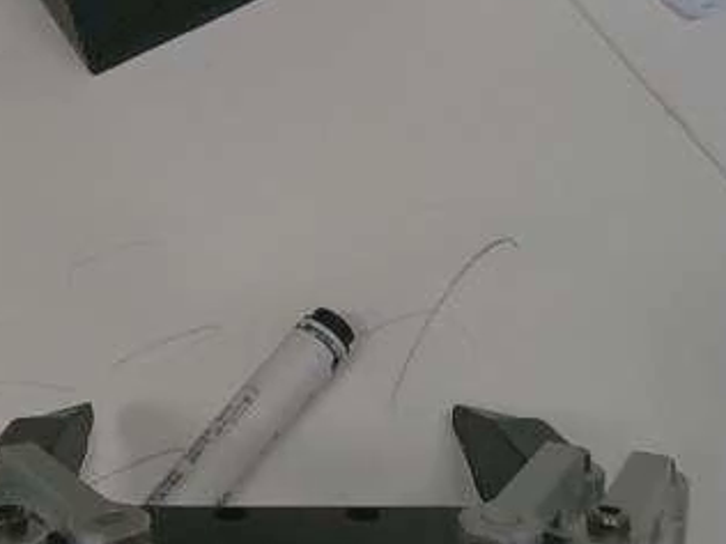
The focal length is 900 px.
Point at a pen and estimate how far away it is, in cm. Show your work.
Position in the image: (253, 405)
Opposite edges: (232, 398), (280, 438)
Size in pixels = sqrt((280 - 232)**2 + (438 - 398)**2) = 62 px
Actual size ~ 1.5 cm
Distance = focal length * actual size / size in pixels = 900 * 1.5 / 62 = 21.8 cm
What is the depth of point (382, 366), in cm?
23.0
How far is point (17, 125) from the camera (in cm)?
29.4
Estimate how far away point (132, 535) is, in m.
0.119
